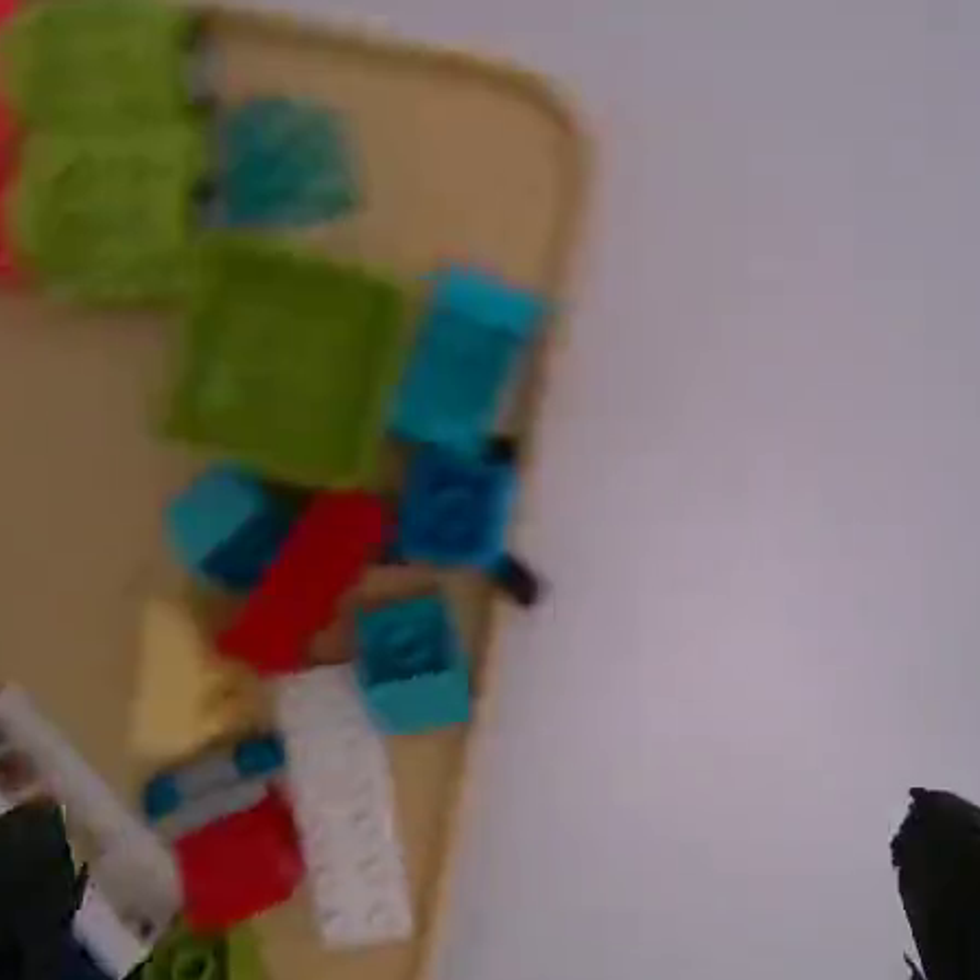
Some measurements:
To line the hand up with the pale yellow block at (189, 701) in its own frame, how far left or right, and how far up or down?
Shift 94 mm left and 92 mm down.
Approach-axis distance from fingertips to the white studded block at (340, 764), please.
154 mm from the fingertips.
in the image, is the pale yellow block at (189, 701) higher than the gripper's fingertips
Yes.
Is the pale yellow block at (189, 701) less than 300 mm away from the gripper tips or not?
yes
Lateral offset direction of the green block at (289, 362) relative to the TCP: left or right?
left
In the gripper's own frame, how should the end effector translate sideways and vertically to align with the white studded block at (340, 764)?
Move 50 mm left and 124 mm down.
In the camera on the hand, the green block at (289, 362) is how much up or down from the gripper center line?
4 mm up.
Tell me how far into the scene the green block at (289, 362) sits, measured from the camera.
Depth: 262 mm.
